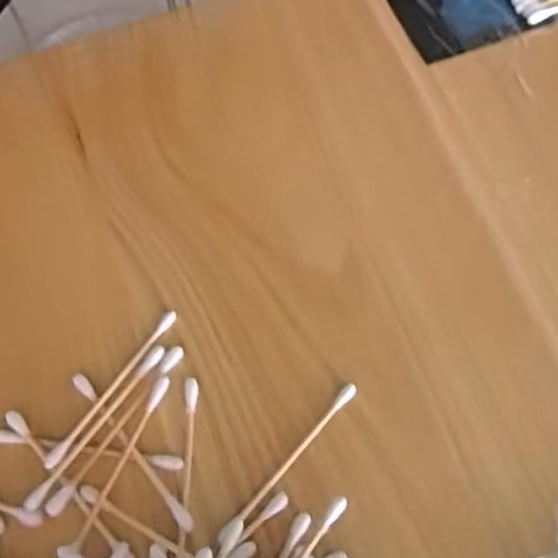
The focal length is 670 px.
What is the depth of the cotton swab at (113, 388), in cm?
25.3
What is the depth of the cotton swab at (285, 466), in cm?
24.2
